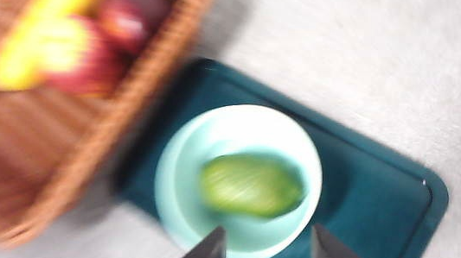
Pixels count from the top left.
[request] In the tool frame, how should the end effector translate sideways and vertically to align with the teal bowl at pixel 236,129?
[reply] 3 cm left, then 3 cm down
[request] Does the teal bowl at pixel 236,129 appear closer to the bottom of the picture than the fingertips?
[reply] no
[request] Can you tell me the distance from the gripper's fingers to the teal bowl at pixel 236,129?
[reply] 21 cm
